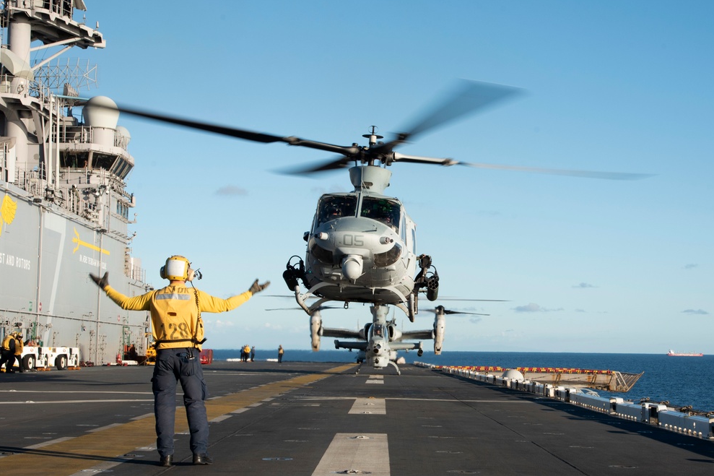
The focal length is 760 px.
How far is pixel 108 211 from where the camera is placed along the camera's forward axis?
6071 centimetres

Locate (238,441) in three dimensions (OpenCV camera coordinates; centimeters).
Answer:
(-176, 303, 1127)

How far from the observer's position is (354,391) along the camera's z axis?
2631cm

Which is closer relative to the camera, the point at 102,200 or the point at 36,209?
the point at 36,209

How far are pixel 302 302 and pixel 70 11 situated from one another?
45707 mm

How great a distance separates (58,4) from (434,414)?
2054 inches

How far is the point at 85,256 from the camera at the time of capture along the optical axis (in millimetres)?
54678

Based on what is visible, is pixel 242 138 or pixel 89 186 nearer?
pixel 242 138

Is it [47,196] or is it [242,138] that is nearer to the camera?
[242,138]

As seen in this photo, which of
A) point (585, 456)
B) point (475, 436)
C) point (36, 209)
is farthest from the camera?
point (36, 209)

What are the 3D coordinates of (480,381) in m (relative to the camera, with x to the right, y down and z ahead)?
(6.68, 7.73, 40.97)

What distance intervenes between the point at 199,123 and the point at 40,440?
266 inches

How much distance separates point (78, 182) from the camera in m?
59.7

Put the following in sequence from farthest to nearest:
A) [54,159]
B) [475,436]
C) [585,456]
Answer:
[54,159] → [475,436] → [585,456]

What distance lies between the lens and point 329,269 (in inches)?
832

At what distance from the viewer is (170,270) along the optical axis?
943 centimetres

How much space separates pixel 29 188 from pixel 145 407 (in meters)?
35.5

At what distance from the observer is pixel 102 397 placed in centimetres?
2084

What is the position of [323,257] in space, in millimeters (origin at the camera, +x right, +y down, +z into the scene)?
(-933, 536, 20827)

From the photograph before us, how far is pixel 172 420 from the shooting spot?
889 centimetres

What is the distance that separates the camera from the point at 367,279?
21.6 m

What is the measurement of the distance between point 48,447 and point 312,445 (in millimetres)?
3609

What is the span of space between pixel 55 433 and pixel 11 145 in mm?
39271
